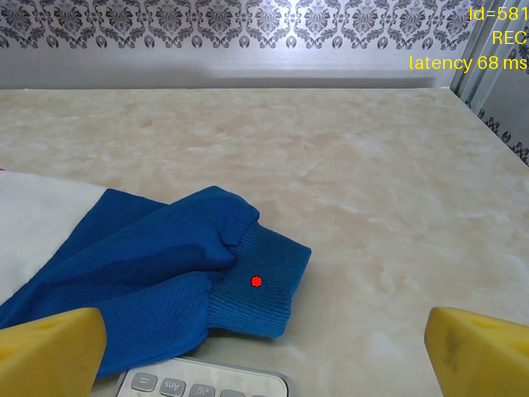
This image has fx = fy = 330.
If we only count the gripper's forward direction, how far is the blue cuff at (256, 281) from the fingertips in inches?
2.7 inches
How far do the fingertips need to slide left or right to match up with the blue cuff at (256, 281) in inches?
left 0.2 inches
